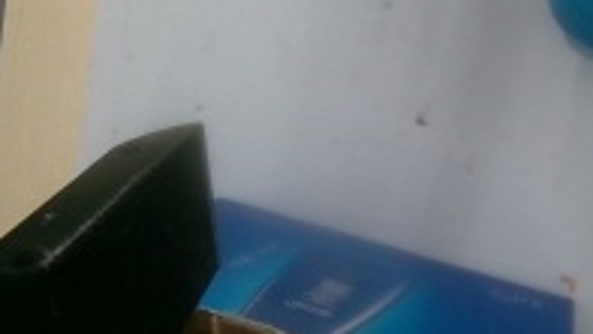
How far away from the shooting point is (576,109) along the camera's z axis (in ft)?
1.200

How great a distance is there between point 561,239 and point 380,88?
0.146m

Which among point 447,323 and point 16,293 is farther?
point 447,323

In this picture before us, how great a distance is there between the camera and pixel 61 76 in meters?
0.519

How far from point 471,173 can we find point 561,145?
58mm

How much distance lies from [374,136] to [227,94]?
106mm

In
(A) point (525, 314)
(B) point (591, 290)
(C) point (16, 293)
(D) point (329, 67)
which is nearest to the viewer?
(C) point (16, 293)

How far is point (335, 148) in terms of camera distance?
0.430 metres

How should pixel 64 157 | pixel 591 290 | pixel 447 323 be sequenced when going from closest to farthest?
pixel 447 323 → pixel 591 290 → pixel 64 157

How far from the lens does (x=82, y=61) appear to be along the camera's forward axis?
509mm

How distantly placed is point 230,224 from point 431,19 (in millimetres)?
175

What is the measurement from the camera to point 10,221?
21.79 inches

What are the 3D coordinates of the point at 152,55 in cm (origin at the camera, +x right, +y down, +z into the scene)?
(-9.6, -7.7, 47.4)

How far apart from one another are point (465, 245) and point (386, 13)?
0.154 meters

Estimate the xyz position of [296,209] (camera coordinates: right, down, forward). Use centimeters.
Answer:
(0.2, 2.8, 44.6)

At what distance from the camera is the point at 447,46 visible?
39.2 cm

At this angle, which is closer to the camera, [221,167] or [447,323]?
[447,323]

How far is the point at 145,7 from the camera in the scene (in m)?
0.471

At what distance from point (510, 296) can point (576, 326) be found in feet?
0.180

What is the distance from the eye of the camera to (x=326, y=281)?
34.5 cm

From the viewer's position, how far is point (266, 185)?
453mm

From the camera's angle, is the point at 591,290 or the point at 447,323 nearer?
the point at 447,323

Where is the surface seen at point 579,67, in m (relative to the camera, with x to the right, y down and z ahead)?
(0.166, -0.059, 0.362)
